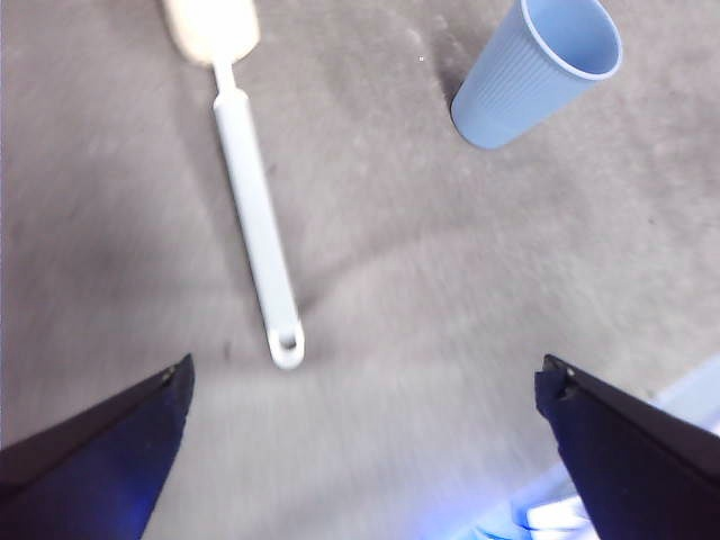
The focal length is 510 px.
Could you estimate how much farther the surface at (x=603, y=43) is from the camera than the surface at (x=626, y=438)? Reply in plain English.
It's 27.8 cm deeper.
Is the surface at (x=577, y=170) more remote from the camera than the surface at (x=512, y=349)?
Yes.
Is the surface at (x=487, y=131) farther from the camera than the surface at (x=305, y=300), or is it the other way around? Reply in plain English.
It's the surface at (x=487, y=131).
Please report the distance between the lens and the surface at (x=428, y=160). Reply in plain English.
Depth: 39.1 cm.
